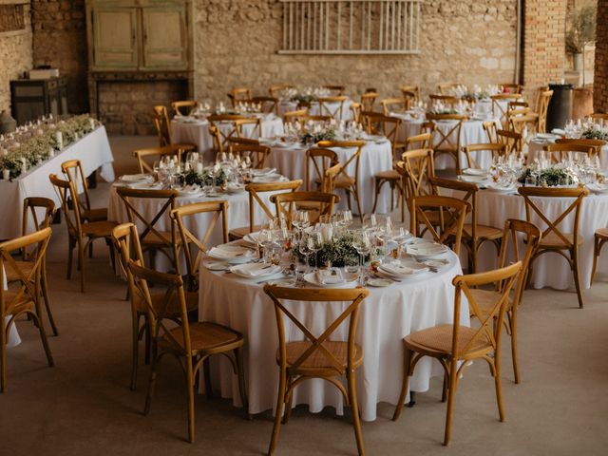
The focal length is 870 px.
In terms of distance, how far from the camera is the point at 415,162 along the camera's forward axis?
1072cm

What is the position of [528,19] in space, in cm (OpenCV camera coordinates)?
(388, -360, 1494)

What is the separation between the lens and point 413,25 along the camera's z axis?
49.8 ft

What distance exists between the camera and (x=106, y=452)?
427cm

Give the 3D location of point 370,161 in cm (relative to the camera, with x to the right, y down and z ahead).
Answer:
(71, -71, 916)

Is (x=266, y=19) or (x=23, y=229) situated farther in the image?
(x=266, y=19)

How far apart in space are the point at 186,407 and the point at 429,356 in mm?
1362

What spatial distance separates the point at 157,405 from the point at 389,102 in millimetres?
8612

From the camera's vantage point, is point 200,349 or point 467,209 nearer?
point 200,349

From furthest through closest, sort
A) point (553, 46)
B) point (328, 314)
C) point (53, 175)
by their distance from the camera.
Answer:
point (553, 46) > point (53, 175) > point (328, 314)

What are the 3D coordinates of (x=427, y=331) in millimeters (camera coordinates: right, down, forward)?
(648, 539, 4527)

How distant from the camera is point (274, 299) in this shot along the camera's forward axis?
4051 mm

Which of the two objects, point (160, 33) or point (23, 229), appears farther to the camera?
point (160, 33)

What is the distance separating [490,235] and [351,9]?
30.6 feet

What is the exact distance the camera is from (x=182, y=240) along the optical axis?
5684 mm

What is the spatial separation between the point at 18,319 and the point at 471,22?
1116 cm

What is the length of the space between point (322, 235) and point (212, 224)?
1226 millimetres

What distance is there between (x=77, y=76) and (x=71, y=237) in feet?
29.8

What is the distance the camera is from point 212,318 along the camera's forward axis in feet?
15.5

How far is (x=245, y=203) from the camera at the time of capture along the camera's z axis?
6.79 m

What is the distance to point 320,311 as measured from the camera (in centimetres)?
430

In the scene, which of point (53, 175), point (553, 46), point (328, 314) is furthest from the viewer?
point (553, 46)

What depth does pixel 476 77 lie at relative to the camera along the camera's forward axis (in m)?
15.4
